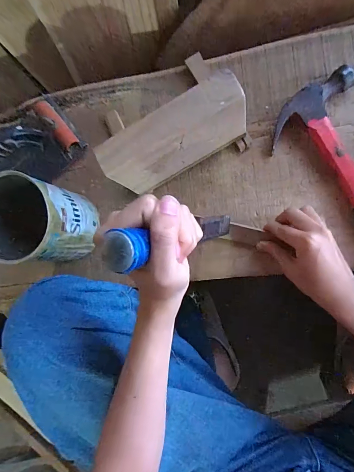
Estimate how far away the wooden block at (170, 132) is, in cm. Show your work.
Edge pixels: (110, 179), (245, 94)
True span ≈ 19.2 cm
Span in pixels = √((245 − 110)² + (179 − 94)²) = 160 px
Focal length ≈ 300 px
Distance from the camera = focal length × true span ÷ span in pixels = 300 × 19.2 ÷ 160 = 36.0 cm
